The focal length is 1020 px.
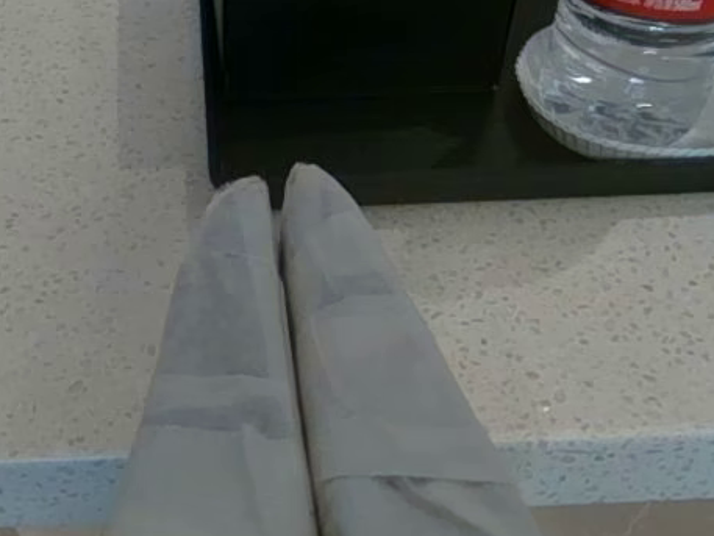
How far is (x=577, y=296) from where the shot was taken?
0.37m

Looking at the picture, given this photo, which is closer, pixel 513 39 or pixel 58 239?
pixel 58 239

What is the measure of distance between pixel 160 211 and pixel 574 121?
16.3 centimetres

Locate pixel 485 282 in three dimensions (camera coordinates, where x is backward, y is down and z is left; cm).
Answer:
(-36.7, 0.5, -4.3)

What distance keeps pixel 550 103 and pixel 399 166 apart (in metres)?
0.07

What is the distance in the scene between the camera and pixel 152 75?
0.45 m

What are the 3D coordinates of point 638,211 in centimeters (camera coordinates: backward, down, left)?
(-39.9, -2.1, -10.2)

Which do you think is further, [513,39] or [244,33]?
[513,39]

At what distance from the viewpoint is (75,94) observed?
1.418 ft

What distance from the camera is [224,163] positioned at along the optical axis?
1.293ft

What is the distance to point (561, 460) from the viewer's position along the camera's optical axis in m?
0.33

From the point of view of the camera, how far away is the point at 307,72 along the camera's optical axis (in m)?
0.41

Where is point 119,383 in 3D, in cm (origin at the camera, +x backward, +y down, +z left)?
(-32.0, 3.7, 7.7)

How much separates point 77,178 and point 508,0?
7.14 inches

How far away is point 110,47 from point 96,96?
40mm

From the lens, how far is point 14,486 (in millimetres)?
301

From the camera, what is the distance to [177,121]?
423 mm

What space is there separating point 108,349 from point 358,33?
16.4 cm

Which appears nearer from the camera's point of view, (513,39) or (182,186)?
(182,186)

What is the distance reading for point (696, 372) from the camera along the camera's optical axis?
0.34 metres

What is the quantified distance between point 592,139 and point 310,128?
0.11 metres
